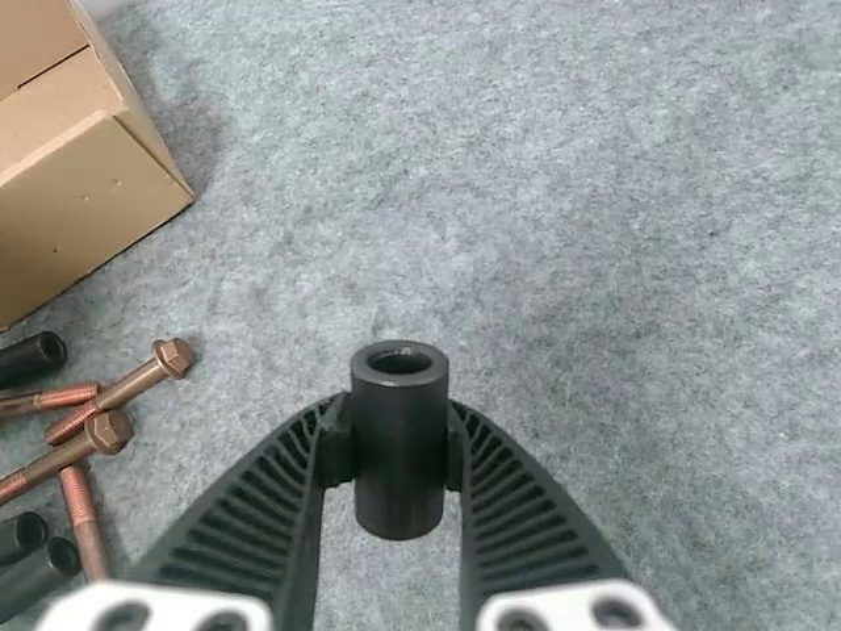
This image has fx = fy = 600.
### wondering how long the upright black sleeve near (398, 462) is
4.1 centimetres

### To pick up the upright black sleeve near (398, 462), how wide is it across?
1.9 centimetres

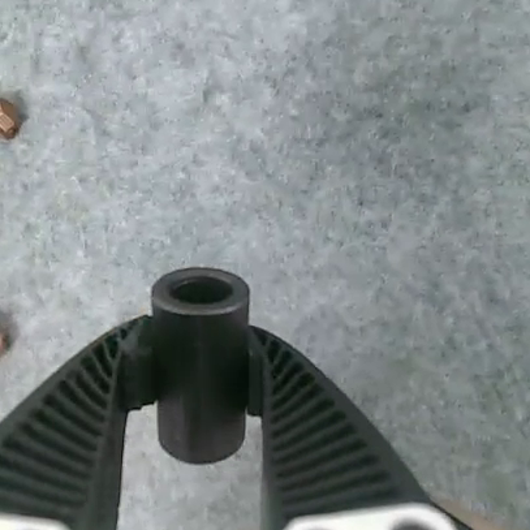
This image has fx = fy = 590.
### wondering how long the black sleeve near (199, 386) is
4.2 centimetres

### To pick up the black sleeve near (199, 386), how wide is it across?
1.9 centimetres

